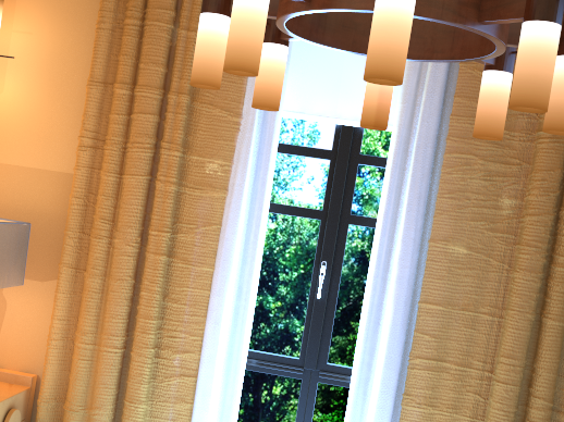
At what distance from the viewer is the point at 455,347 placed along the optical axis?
14.3 ft

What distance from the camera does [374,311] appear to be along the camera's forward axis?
4449 mm

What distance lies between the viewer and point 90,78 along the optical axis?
14.6 ft

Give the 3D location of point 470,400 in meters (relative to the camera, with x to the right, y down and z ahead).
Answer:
(0.84, 0.85, 4.36)

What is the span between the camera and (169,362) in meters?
4.46

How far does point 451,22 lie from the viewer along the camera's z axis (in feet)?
7.84

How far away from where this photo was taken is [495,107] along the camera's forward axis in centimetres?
294

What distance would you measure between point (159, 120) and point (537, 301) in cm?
186

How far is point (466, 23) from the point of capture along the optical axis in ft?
7.90

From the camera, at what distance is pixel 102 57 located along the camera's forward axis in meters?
4.46

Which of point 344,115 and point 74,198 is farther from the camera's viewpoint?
point 344,115

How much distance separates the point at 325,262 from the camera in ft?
15.7

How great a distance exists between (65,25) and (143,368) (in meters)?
1.71

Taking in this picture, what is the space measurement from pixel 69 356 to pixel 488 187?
2.07m

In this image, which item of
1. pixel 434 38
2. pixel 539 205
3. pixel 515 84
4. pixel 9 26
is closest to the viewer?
pixel 515 84

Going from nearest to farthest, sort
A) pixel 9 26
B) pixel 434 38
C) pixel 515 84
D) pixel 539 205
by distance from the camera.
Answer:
pixel 515 84, pixel 434 38, pixel 539 205, pixel 9 26

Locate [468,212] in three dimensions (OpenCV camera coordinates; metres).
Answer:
(0.82, 0.01, 4.37)

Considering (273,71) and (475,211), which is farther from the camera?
(475,211)

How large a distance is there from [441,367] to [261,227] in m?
1.02

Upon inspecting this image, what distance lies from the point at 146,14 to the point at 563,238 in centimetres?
210

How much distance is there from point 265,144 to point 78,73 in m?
0.99

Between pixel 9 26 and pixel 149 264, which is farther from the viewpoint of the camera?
pixel 9 26

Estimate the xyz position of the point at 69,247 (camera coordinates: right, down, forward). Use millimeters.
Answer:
(-994, 170, 4442)
